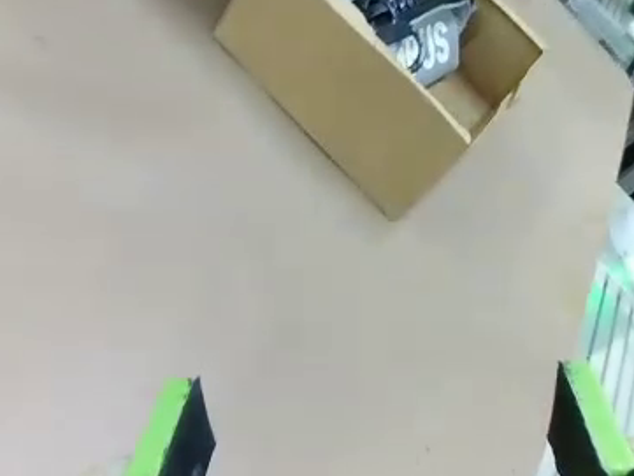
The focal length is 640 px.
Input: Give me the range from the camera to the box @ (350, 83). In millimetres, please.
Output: 394 mm.
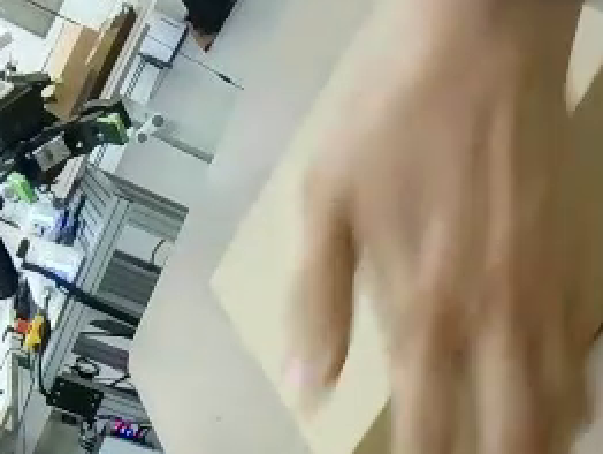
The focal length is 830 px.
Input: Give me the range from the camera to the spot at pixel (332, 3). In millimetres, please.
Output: 891 mm.
